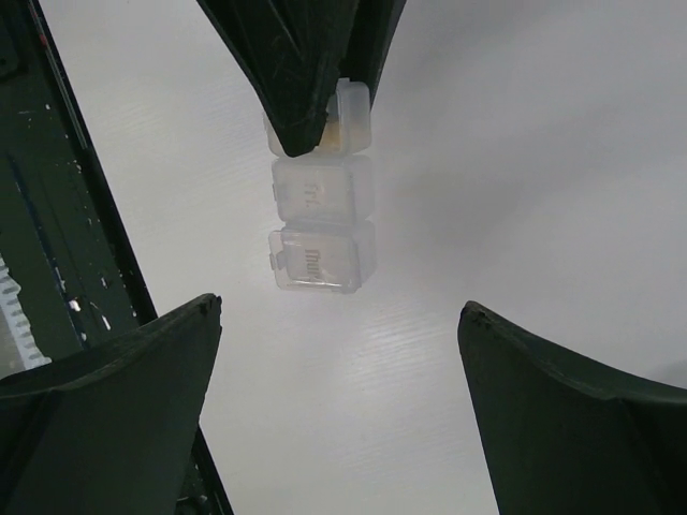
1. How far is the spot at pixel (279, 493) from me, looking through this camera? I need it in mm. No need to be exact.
The z-distance from the camera to the spot at pixel (279, 493) is 378 mm.
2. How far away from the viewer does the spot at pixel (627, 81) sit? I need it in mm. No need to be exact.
The spot at pixel (627, 81) appears at a camera distance of 305 mm.
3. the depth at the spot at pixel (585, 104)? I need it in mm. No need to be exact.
Measured from the camera, the spot at pixel (585, 104) is 310 mm away.
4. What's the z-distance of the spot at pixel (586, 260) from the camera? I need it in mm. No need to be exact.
The camera is separated from the spot at pixel (586, 260) by 323 mm.
